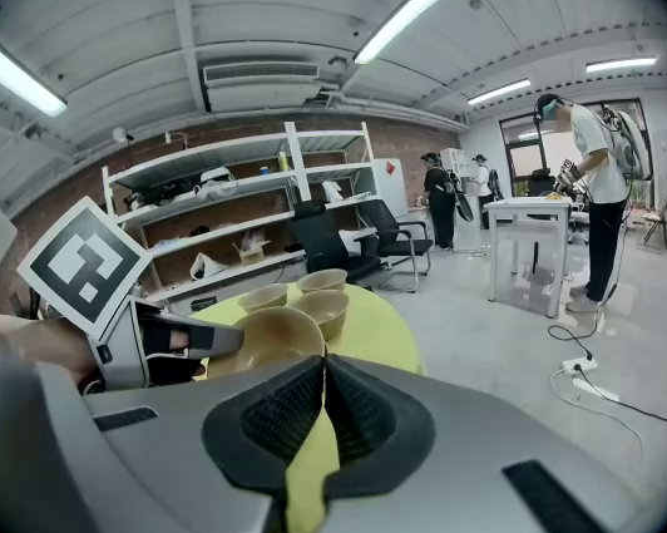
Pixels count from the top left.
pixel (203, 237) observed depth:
1612 millimetres
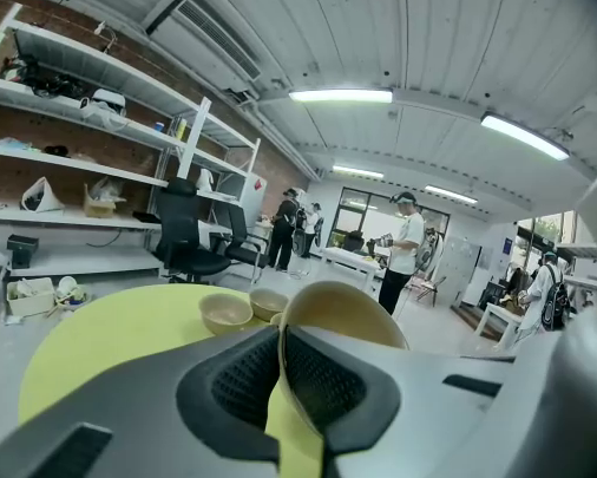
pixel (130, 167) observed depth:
1455 millimetres
